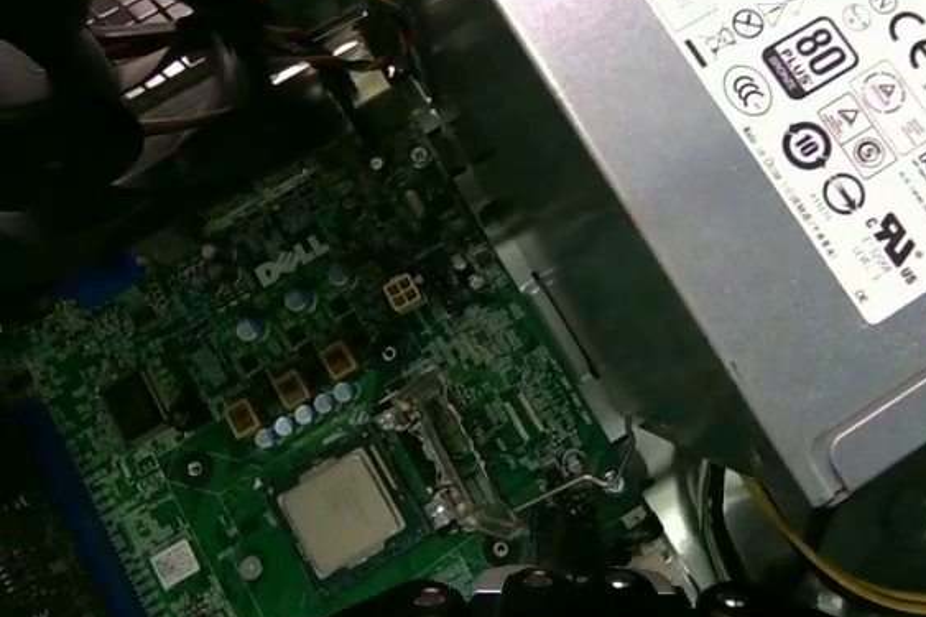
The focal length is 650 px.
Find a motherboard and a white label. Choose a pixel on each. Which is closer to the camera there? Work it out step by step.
Motherboard: pixel (308, 398), depth ≈ 21.7 cm
White label: pixel (885, 101), depth ≈ 9.1 cm
Compare the depths: 9.1 < 21.7
Closer: white label
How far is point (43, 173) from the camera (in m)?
0.134
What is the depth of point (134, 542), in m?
0.215
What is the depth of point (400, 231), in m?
0.233
